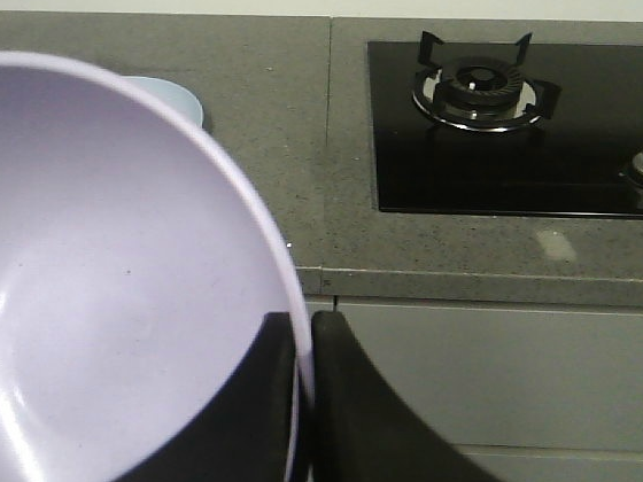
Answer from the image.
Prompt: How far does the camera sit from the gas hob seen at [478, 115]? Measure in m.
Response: 0.738 m

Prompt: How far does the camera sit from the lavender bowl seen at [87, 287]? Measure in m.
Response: 0.162 m

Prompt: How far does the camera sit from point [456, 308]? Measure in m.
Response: 0.607 m

